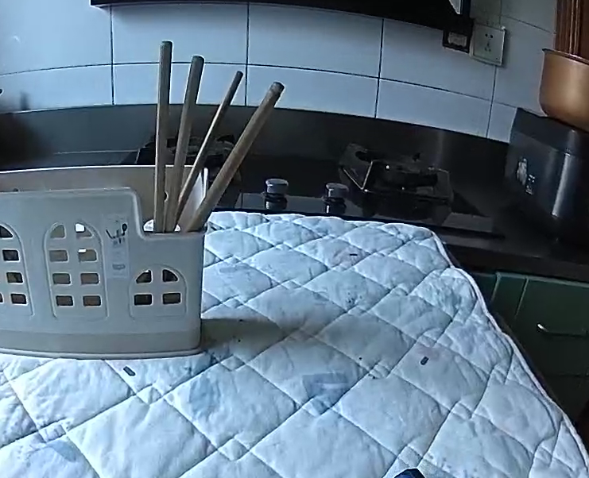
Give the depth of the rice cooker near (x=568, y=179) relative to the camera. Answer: 0.864 metres
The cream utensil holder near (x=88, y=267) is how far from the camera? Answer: 0.337 metres
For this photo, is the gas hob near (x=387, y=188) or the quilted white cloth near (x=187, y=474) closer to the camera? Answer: The quilted white cloth
